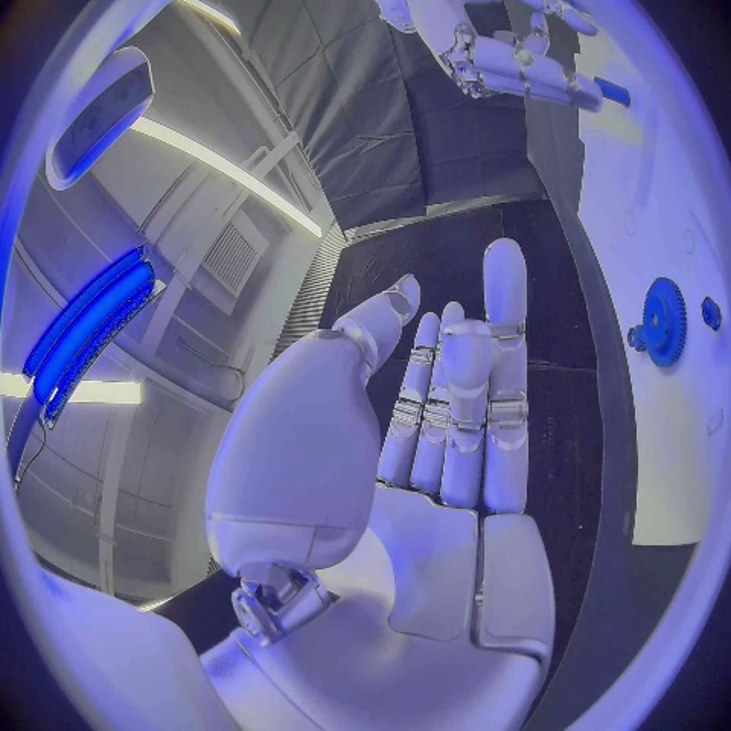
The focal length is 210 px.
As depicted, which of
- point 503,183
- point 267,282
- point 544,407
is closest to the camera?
point 544,407

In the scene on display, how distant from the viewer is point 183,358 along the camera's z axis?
123.7 centimetres

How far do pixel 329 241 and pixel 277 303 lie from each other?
687mm

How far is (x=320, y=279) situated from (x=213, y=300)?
977 mm

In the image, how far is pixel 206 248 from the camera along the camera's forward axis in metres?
1.245

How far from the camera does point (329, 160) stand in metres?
0.900

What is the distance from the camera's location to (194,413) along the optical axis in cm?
126.7

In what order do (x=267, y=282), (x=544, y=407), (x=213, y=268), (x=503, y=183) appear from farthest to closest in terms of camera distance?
(x=267, y=282) → (x=213, y=268) → (x=503, y=183) → (x=544, y=407)

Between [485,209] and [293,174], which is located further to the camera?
[293,174]

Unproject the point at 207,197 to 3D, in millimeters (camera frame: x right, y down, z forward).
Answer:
(-1350, -1151, 1190)

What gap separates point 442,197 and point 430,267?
0.389 meters

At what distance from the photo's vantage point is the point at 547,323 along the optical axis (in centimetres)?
60.1

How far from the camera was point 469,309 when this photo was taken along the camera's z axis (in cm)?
75.6

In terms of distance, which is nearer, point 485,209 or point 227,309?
point 485,209

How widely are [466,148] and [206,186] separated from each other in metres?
1.938

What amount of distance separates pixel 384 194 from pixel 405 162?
0.662 feet

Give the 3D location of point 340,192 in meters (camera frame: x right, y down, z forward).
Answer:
(-0.166, -0.828, 1.044)

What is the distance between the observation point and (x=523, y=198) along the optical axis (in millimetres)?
780

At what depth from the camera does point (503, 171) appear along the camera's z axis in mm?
722

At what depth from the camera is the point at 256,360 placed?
154.2 cm

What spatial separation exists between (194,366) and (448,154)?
6.692 ft

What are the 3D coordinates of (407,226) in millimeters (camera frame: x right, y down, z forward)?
(230, -677, 1105)
